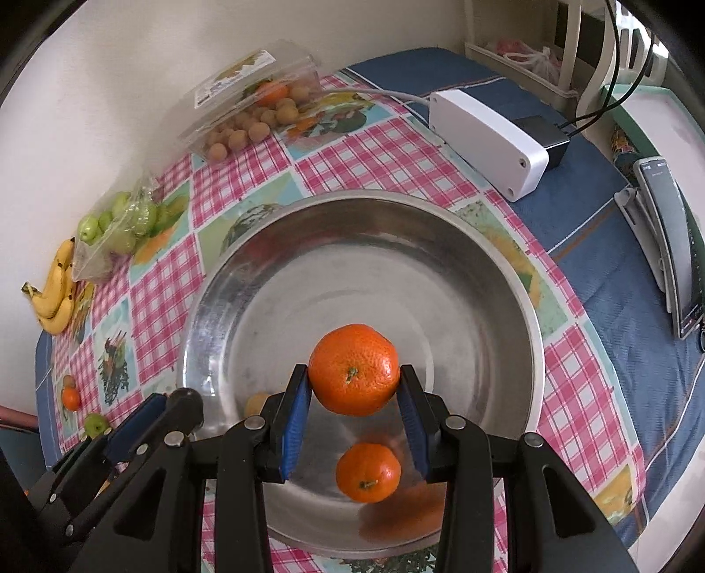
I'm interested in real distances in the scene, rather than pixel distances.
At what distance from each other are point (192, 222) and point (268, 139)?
13.2 cm

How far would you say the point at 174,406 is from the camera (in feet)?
0.361

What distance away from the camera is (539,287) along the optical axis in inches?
6.07

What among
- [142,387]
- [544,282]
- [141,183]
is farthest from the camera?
[141,183]

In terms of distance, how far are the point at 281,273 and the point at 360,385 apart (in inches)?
4.86

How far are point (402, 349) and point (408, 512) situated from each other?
0.104 m

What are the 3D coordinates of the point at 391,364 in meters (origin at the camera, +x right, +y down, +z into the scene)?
(0.016, 0.025, 0.105)

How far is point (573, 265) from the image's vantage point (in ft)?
0.495

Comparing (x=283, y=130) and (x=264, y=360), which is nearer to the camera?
(x=264, y=360)

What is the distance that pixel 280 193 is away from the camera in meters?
0.227

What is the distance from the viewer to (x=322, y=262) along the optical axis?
0.192m

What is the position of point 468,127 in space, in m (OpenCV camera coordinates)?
(0.094, -0.141, 0.169)

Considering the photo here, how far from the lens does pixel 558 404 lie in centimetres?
12.7

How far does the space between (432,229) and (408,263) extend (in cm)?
2.8

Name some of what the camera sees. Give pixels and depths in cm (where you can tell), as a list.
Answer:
- white box (485, 141): 16.3 cm
- phone (674, 247)
- orange mandarin (354, 369): 10.1 cm
- small tan fruit (256, 403)

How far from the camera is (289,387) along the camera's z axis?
98 mm

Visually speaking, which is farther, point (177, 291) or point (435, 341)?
point (177, 291)

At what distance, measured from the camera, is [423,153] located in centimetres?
20.8
